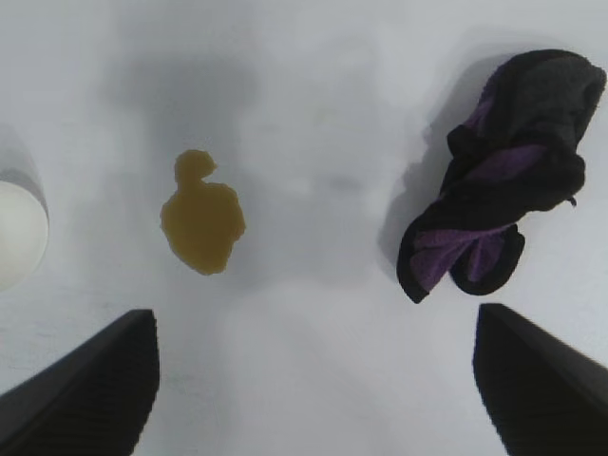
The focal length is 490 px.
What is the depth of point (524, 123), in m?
0.229
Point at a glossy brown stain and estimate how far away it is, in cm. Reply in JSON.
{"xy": [202, 220], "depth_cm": 32.1}
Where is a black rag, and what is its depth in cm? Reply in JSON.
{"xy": [499, 215], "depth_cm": 22.3}
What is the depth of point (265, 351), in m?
0.306
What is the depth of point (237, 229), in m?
0.315
